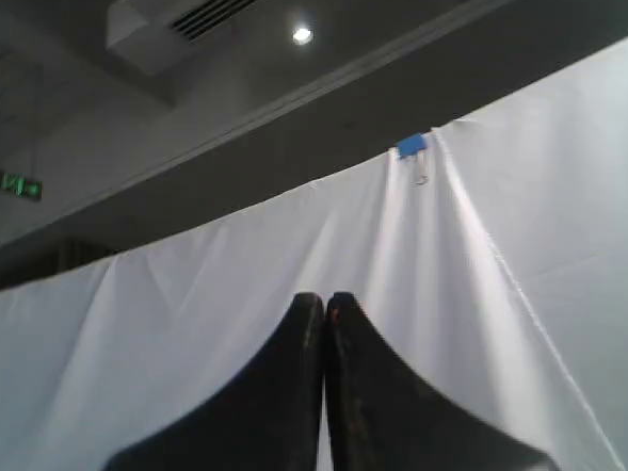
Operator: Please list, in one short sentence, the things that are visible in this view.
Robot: The view contains dark gripper fingers, a hanging white sheet, a small blue item at the top of the sheet, a ceiling light, a slatted vent and a green lit sign.
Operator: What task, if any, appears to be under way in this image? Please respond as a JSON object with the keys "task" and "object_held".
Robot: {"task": "none evident", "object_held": null}
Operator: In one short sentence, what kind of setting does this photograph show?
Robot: It shows an indoor space with a grey ceiling.
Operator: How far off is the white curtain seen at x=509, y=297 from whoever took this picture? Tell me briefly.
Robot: Looks like 62.4 centimeters.
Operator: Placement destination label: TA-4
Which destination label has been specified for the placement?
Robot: TA-4
